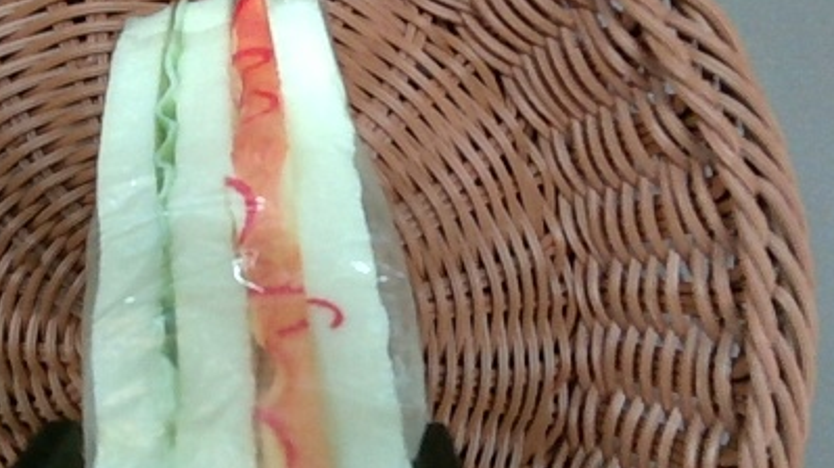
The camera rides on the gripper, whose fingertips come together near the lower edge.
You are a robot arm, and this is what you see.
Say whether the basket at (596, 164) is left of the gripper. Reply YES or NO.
NO
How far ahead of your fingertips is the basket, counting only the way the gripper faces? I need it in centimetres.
around 4.3 cm
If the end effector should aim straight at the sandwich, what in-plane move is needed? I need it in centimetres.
right: 0.2 cm and up: 2.8 cm
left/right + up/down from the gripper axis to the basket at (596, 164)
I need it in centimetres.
right: 8.3 cm and up: 5.4 cm
